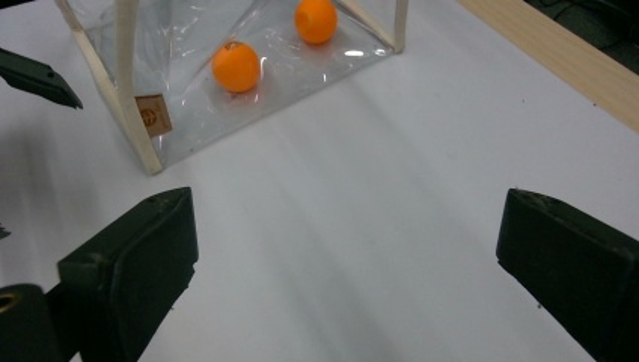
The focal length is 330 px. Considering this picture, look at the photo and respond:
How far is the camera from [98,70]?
0.958 feet

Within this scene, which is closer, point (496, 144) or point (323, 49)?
point (496, 144)

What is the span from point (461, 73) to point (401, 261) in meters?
0.191

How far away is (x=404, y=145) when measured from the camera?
259mm

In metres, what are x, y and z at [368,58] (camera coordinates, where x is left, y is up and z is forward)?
(-0.047, 0.116, 0.309)

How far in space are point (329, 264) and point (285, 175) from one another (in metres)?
0.074

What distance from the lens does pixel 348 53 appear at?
313 millimetres

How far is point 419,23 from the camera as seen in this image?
336 millimetres

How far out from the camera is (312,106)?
11.01 inches

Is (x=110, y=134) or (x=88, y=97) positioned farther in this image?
(x=88, y=97)

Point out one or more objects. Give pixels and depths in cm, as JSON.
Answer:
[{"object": "bag", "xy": [155, 113], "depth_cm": 22.7}, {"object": "balls", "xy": [237, 67], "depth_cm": 25.9}]

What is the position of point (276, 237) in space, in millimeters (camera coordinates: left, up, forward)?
(29, -39, 222)

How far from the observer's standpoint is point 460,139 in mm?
262

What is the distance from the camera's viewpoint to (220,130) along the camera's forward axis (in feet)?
0.874

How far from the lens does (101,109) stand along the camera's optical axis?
0.278 m

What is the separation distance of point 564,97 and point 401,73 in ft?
0.466

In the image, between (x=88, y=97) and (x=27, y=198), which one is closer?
(x=27, y=198)

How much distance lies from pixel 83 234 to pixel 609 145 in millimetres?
399
